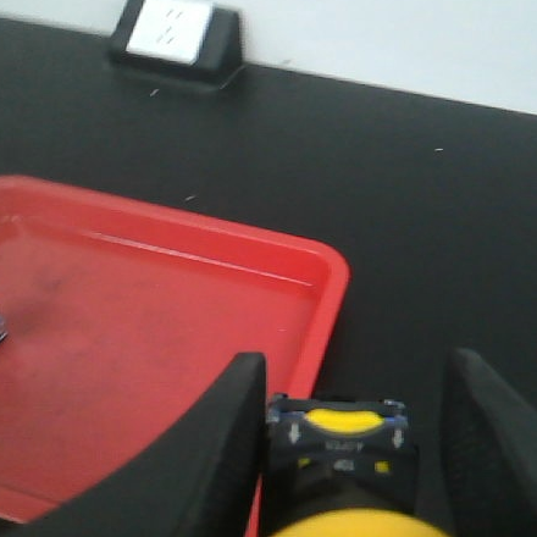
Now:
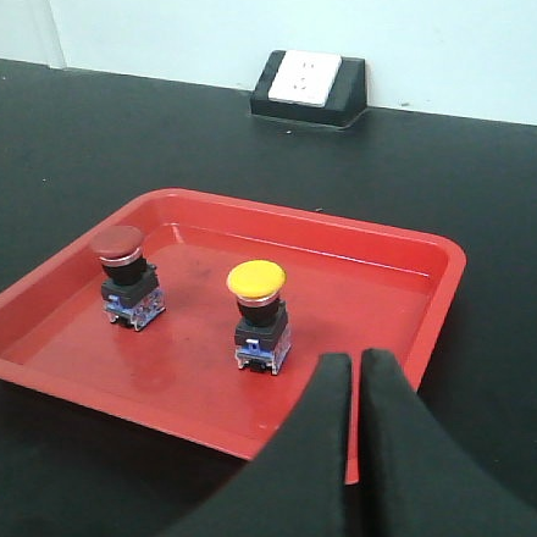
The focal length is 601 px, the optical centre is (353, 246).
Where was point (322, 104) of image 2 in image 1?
[192, 61]
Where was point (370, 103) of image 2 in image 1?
[247, 58]
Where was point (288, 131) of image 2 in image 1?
[153, 91]
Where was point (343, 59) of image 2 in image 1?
[216, 7]
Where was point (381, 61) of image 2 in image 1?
[259, 12]
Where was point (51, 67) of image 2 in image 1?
out of view
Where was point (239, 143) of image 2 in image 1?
[95, 106]
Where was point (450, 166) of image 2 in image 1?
[335, 143]
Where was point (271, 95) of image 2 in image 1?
[132, 47]
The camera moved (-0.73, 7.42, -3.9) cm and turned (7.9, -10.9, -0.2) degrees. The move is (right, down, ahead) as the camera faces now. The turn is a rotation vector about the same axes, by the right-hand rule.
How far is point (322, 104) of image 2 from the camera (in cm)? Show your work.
Same point in image 1: (192, 61)
Lens distortion: small
Without the rotation = (192, 61) rotated by (-7.9, 10.9, 0.2) degrees = (314, 153)
Disparity in y = 153 - 104 = 49 px
Pixels from centre = 153 - 246 = -93 px
Depth = (focal length · move down - pixels from centre · move ahead) / disparity = (601 · 7.42 - (-93) · (-3.9)) / 49 = (4459.42 - 362.7) / 49 = 4096.72 / 49 = 83.6 cm
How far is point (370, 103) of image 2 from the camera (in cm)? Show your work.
Same point in image 1: (247, 58)
Lens distortion: small
Without the rotation = (247, 58) rotated by (-7.9, 10.9, 0.2) degrees = (365, 148)
Disparity in y = 148 - 103 = 45 px
Pixels from centre = 148 - 246 = -98 px
Depth = (focal length · move down - pixels from centre · move ahead) / disparity = (601 · 7.42 - (-98) · (-3.9)) / 45 = (4459.42 - 382.2) / 45 = 4077.22 / 45 = 90.6 cm
